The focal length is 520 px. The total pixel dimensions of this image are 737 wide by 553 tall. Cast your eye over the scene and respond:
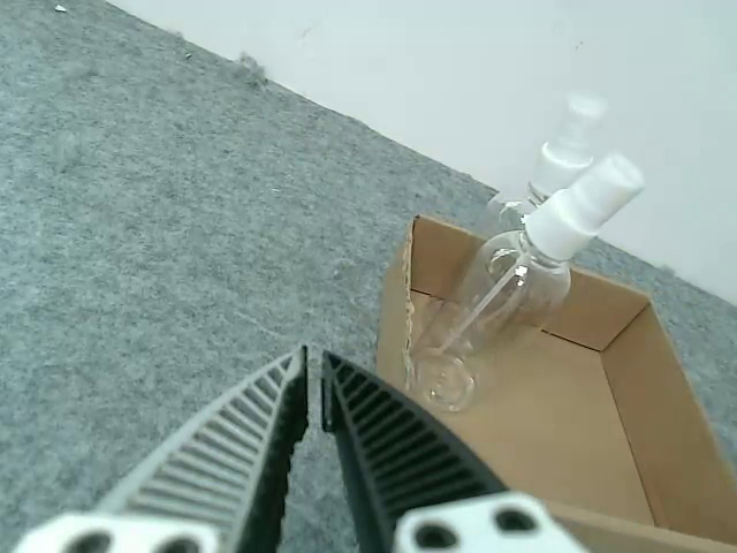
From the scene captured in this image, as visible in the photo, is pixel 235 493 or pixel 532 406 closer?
pixel 235 493

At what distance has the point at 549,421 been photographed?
405 millimetres

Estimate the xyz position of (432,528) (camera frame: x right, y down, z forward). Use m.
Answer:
(0.011, 0.038, 0.078)

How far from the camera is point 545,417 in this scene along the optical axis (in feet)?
1.33

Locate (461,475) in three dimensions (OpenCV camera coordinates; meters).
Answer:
(0.018, 0.035, 0.092)

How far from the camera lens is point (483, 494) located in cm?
8.6

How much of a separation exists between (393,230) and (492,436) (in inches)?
8.19

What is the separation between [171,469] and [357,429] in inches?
1.43

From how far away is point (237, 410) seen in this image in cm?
11.0

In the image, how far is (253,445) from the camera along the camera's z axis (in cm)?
10.0

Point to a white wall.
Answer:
(461, 69)

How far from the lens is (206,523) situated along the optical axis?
8.2 cm

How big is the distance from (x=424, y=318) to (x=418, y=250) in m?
0.06

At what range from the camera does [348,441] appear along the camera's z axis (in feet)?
0.36

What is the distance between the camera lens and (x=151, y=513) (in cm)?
8.4

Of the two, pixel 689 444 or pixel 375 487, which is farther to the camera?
pixel 689 444

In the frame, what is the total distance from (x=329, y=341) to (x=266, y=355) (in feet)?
0.17

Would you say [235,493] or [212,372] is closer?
[235,493]
